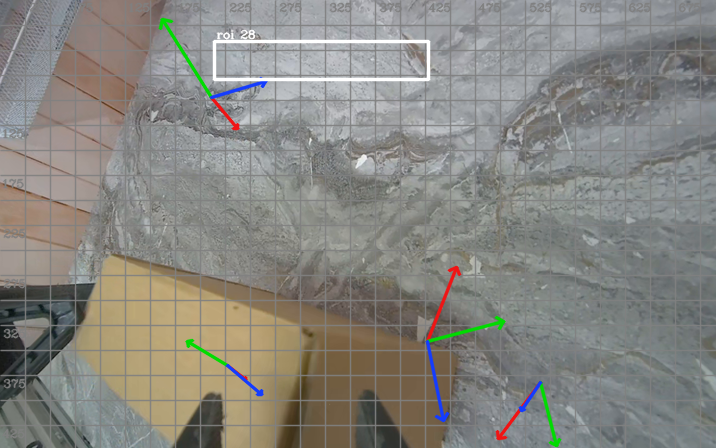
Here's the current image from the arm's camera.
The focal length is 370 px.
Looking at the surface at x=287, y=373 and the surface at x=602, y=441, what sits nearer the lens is the surface at x=287, y=373.
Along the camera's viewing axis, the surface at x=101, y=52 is 0.572 m out.
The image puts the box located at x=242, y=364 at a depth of 0.121 m.
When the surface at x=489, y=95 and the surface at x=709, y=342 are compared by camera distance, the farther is the surface at x=489, y=95.
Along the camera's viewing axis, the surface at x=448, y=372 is 0.226 m out.
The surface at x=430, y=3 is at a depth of 0.321 m.
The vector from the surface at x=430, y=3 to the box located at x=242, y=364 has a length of 0.315 m.
